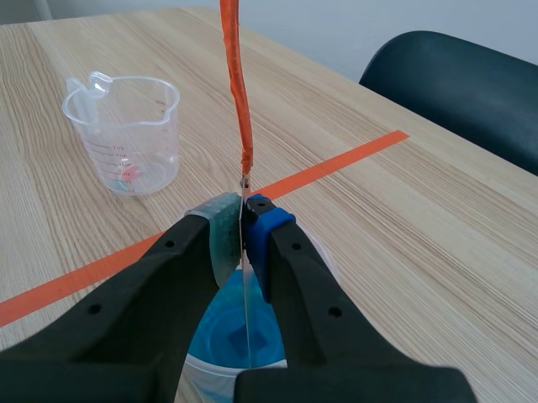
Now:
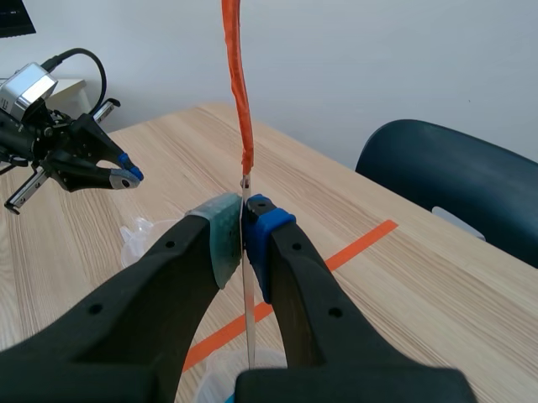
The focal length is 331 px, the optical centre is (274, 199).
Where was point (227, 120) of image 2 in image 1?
[213, 24]
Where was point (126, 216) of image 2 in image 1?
hidden
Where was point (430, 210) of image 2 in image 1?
hidden
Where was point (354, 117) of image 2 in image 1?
[352, 52]
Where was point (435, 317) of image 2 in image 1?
[455, 226]
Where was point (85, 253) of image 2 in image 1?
[21, 128]
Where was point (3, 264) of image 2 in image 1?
out of view
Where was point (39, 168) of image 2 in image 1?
out of view
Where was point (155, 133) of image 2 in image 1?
[126, 25]
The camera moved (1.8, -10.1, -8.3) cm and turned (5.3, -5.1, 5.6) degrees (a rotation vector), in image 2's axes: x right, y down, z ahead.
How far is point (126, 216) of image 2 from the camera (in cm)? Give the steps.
In image 1: hidden, so can't triangulate
Estimated depth ≈ 56.0 cm
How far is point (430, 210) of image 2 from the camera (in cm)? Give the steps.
In image 1: hidden, so can't triangulate
Estimated depth ≈ 60.4 cm
